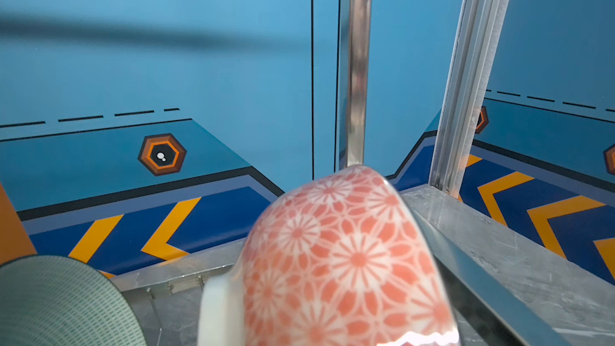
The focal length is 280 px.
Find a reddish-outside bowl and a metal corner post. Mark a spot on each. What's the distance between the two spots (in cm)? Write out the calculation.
Reddish-outside bowl: at (336, 294), depth ≈ 6.4 cm
Metal corner post: at (467, 75), depth ≈ 45.1 cm
Gap across the image ≈ 30.7 cm
Depth gap = 45.1 − 6.4 = 38.7 cm
Straight-line distance = √(gap across the image² + depth gap²) = √(30.7² + 38.7²) = 49.4 cm
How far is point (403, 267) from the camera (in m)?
0.063
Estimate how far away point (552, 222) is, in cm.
41.0
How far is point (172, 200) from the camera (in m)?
0.338
